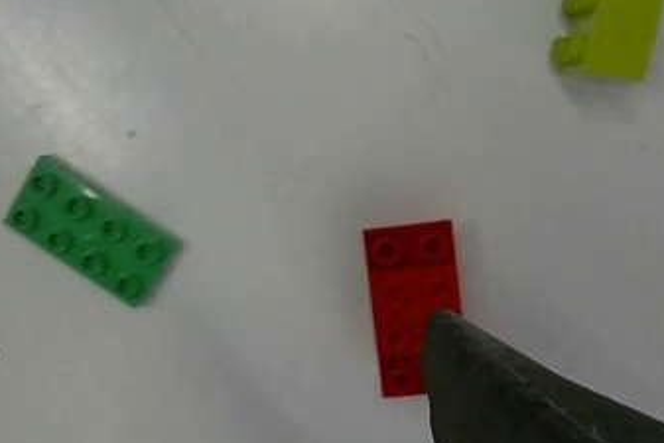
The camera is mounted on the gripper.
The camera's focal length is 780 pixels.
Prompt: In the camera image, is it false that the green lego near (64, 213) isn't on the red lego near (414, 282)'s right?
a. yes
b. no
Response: b.

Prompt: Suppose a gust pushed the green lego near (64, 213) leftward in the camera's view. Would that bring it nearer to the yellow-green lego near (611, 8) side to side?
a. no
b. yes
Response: a.

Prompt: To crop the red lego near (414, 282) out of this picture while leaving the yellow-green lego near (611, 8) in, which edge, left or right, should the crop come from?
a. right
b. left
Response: b.

